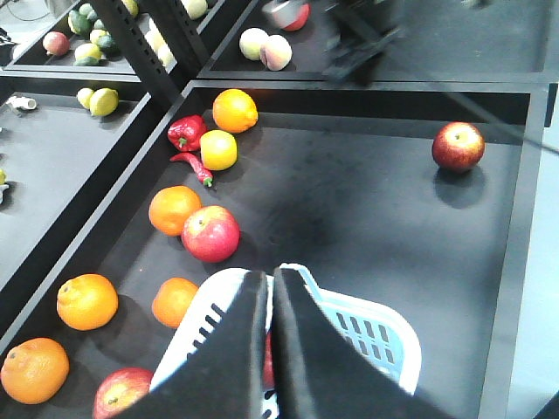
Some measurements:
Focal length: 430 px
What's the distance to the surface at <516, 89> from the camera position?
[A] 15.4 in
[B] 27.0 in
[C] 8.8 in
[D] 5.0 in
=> [B] 27.0 in
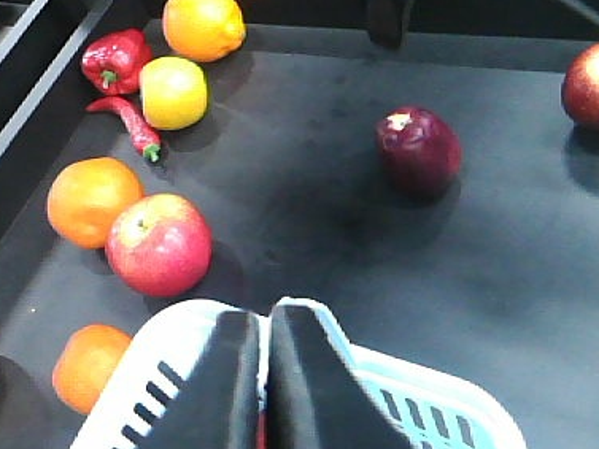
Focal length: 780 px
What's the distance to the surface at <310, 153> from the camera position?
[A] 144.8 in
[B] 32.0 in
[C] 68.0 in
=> [B] 32.0 in
